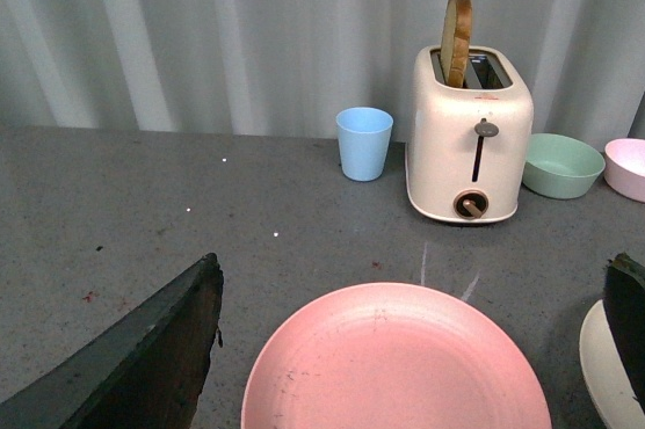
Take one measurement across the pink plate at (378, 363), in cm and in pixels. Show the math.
Physical span ≈ 22.1 cm
Edge pixels: (254, 364), (528, 364)
Apparent span = 528 - 254 = 274 px
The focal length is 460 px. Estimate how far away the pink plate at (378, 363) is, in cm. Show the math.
Distance = focal length * physical span / apparent span = 460 * 22.1 / 274 = 37.1 cm
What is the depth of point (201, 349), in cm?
8.8
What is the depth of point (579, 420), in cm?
36.9
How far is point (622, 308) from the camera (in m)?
0.09
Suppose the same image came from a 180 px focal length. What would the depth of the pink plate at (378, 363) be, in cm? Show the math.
Distance = focal length * physical span / apparent span = 180 * 22.1 / 274 = 14.5 cm
